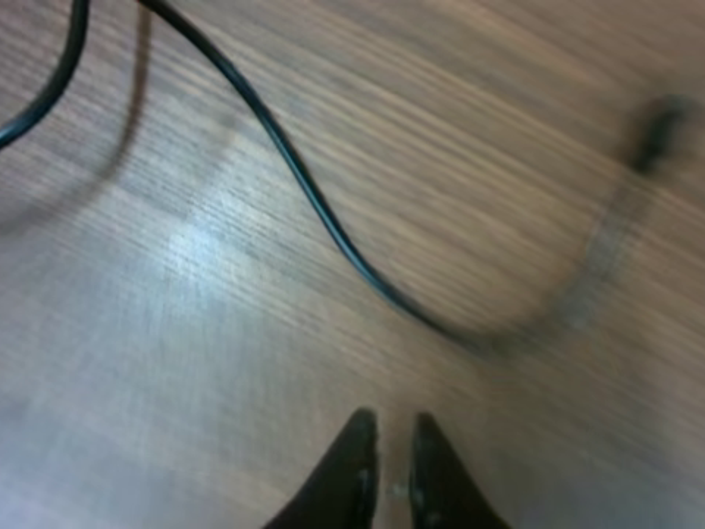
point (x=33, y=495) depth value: 0.126 m
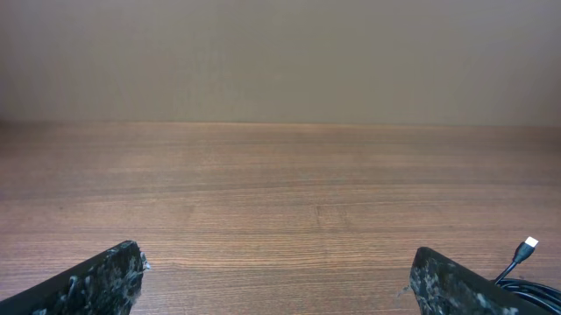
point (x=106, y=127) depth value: 0.566 m
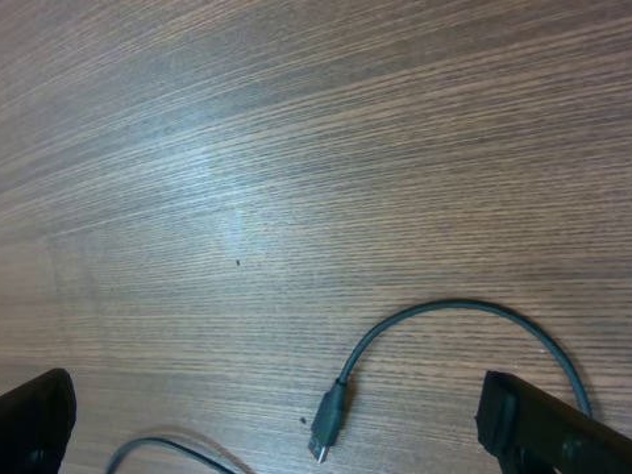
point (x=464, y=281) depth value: 0.201 m
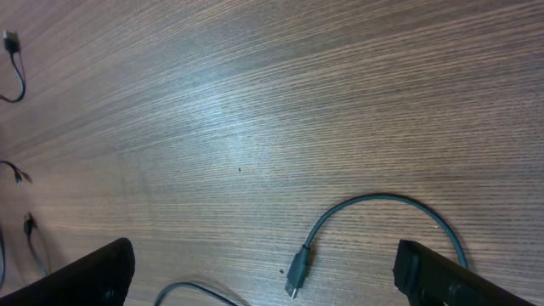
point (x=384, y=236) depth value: 0.200 m
